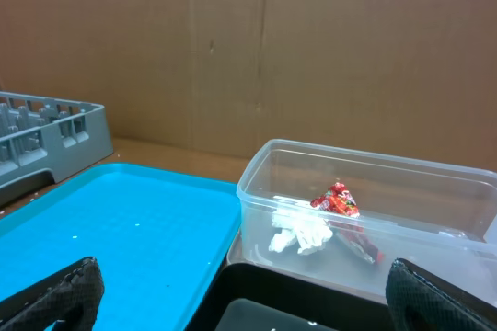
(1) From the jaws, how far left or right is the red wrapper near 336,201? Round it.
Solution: right: 0.13 m
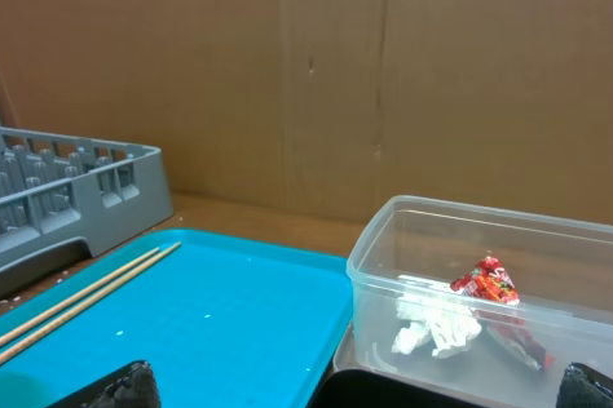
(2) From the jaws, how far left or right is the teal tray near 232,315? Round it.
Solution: left: 0.13 m
